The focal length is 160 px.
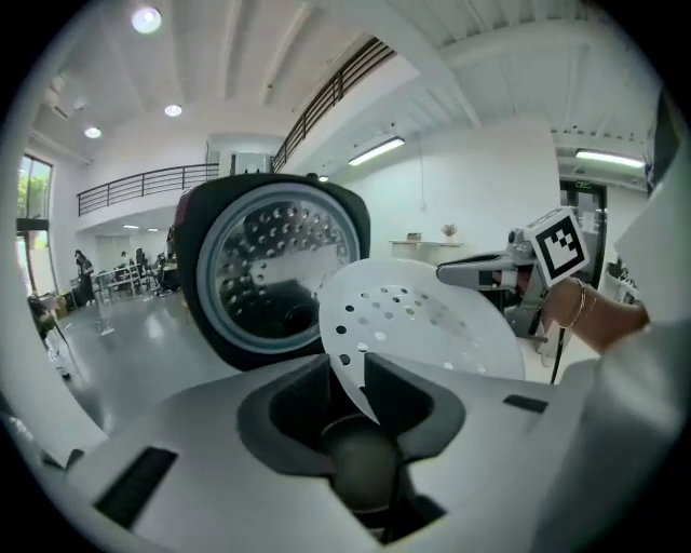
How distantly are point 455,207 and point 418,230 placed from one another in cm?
71.1

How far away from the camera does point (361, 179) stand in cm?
329.0

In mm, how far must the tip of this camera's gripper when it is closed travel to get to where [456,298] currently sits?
140

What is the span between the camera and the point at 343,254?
0.261m

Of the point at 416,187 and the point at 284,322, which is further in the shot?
the point at 416,187

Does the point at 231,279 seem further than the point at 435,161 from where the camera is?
No

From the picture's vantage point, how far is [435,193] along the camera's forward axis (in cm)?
223.3

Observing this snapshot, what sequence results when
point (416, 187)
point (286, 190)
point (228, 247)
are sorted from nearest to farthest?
point (228, 247), point (286, 190), point (416, 187)

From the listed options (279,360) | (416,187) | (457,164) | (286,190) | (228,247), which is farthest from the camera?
(416,187)

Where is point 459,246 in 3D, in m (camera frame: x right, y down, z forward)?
(1.473, -0.370, 1.842)

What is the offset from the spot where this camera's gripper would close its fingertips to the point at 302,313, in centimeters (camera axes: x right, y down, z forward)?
(-7.3, 0.6, 13.1)

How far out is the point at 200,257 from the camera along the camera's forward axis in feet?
0.413

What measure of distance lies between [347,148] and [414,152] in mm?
1230

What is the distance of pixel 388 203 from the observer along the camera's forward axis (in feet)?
9.685

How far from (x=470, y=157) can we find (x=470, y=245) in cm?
129.9

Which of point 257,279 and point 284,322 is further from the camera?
point 284,322

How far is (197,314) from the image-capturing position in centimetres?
13.2

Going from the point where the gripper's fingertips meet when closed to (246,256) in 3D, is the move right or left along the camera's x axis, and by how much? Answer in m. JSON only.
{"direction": "left", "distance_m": 0.119}

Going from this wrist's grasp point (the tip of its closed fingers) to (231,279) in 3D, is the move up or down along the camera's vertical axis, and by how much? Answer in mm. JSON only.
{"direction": "up", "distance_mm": 49}

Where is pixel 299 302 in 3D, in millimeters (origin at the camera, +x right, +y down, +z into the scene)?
(-68, 41, 233)

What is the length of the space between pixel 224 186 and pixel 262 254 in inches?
3.33

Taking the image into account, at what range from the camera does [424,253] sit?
7.783ft

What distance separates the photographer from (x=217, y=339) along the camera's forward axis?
15.2cm

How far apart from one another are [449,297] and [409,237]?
263.0 centimetres

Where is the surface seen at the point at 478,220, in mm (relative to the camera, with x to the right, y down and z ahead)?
(1859, -761, 1837)

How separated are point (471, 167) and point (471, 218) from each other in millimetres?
743

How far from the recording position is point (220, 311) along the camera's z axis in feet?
0.512
